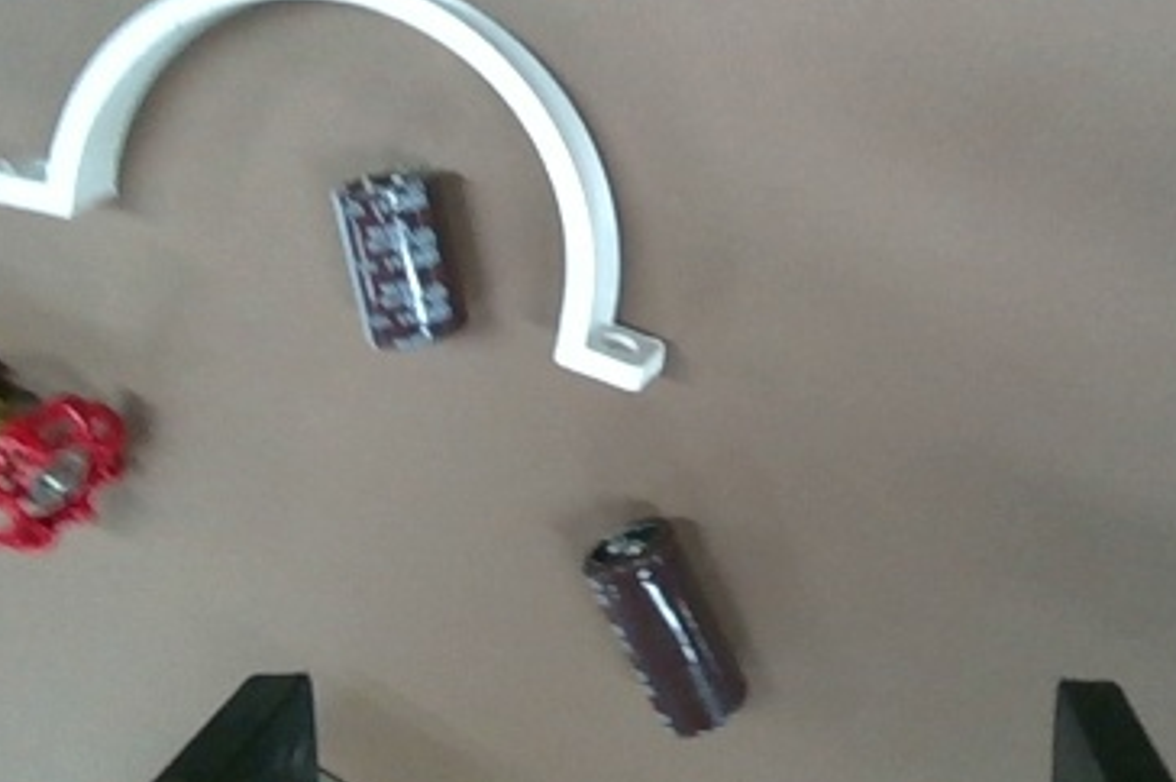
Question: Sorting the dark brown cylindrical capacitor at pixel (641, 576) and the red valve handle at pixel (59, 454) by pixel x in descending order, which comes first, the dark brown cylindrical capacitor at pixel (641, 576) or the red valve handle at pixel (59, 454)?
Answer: the dark brown cylindrical capacitor

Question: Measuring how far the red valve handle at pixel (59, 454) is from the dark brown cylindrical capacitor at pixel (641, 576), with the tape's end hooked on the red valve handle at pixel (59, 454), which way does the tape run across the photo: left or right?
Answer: right

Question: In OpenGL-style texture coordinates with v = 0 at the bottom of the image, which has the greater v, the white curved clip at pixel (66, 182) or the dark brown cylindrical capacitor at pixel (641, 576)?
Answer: the white curved clip

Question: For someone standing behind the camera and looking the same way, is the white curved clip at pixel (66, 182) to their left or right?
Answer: left

